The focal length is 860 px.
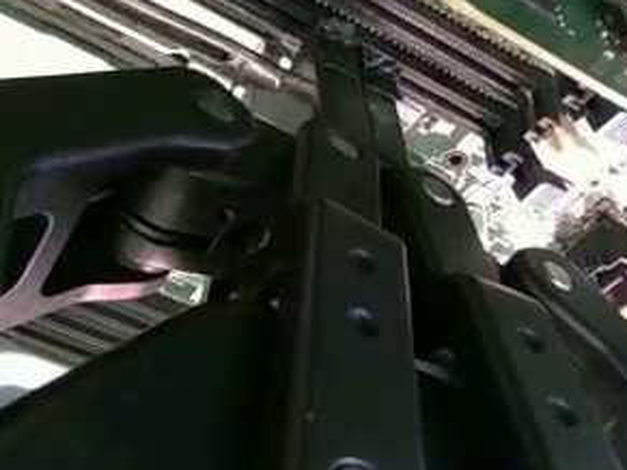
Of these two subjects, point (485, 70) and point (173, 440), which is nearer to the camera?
point (173, 440)

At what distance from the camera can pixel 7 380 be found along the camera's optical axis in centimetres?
23.4

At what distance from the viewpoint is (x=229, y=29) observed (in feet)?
0.508

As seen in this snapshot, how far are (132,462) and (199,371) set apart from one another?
1.3 centimetres

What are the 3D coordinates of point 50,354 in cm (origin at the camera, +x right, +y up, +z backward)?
(-7.2, -3.2, -23.5)

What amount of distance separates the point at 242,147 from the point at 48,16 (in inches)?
2.52

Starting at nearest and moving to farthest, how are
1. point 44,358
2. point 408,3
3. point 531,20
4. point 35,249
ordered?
point 35,249
point 531,20
point 408,3
point 44,358

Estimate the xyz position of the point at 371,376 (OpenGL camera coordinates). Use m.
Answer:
(0.005, -0.012, -0.077)

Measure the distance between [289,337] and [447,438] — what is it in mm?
20

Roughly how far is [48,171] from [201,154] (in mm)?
22

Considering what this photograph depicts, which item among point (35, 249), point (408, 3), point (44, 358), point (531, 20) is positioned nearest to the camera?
point (35, 249)

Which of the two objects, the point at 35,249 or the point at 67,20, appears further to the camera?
the point at 67,20

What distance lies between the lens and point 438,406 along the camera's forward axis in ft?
0.294

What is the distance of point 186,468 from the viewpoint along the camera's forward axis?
0.069 meters

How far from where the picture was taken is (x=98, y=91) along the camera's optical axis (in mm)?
102

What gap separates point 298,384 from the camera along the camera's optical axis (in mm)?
73

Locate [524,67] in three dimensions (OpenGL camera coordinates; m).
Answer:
(0.039, 0.031, -0.159)

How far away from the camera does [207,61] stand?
0.521 ft

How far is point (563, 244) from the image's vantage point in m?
0.196

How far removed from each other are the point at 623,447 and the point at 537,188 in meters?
0.066

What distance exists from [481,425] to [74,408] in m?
0.040

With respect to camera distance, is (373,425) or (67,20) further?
(67,20)

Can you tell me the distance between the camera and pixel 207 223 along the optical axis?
111 mm
